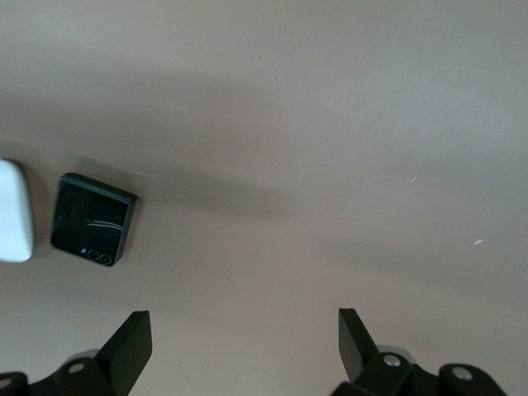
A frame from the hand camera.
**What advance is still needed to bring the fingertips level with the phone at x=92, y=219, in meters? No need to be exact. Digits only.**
0.16

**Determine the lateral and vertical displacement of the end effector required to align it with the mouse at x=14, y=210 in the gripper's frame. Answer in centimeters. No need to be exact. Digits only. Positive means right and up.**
[-24, 3]

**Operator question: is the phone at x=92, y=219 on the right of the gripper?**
No.

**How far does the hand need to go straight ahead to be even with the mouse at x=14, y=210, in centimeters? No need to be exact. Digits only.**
16

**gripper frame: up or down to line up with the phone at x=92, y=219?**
up

